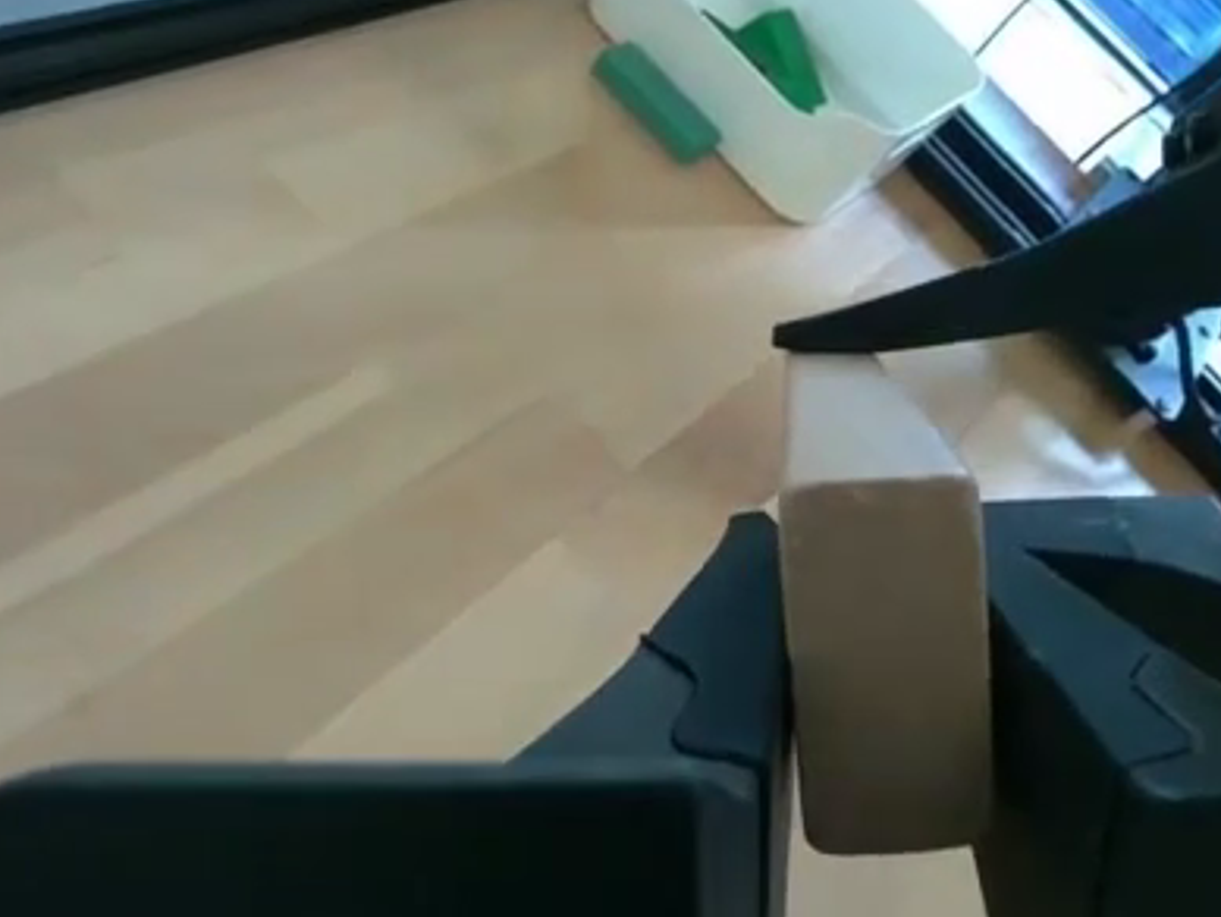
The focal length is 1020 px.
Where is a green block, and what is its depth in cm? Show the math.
Position in the image: (632, 76)
Edges: (606, 49), (706, 154)
Span in pixels = √((706 - 606)² + (154 - 49)²) = 145 px
Physical span ≈ 7.8 cm
Depth = focal length × physical span / span in pixels = 1020 × 7.8 / 145 = 54.9 cm
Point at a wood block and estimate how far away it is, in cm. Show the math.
Position in the image: (883, 516)
Edges: (785, 608), (985, 595)
Span in pixels = √((985 - 785)² + (608 - 595)²) = 200 px
Physical span ≈ 1.5 cm
Depth = focal length × physical span / span in pixels = 1020 × 1.5 / 200 = 7.7 cm
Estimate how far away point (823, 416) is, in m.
0.103
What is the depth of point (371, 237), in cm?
41.9
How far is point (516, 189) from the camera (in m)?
0.477
